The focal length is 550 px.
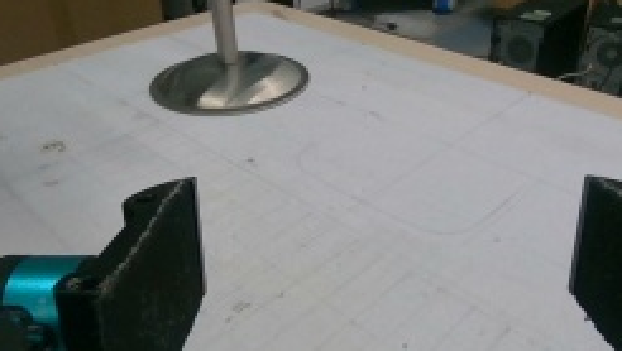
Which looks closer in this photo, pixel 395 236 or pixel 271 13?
pixel 395 236

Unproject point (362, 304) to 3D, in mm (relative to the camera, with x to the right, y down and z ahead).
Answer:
(26, 65, 275)

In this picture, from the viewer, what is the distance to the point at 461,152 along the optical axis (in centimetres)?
39.9

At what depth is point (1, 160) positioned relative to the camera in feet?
1.361

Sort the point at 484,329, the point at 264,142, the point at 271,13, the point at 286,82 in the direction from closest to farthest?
the point at 484,329 → the point at 264,142 → the point at 286,82 → the point at 271,13

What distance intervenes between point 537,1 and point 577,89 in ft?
5.077

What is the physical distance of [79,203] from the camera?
361mm

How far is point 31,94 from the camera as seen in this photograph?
51.8cm

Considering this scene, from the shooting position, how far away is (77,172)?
1.294 ft

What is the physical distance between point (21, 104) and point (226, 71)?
7.23 inches

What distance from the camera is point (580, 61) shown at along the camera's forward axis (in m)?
1.715

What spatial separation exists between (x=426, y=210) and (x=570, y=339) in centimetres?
11.6

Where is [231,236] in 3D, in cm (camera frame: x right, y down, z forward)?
(-4.7, 3.6, 32.6)

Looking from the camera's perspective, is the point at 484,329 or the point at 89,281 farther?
the point at 484,329

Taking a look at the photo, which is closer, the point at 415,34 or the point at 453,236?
the point at 453,236

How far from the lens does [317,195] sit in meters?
0.359

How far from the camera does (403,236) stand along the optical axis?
0.320 m

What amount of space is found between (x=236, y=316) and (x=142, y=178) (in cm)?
15.4

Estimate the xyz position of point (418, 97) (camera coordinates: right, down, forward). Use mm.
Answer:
(95, -69, 483)

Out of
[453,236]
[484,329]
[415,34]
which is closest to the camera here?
[484,329]

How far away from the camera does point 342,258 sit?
0.999ft

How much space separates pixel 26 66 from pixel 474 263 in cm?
54.6

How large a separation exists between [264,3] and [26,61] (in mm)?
318
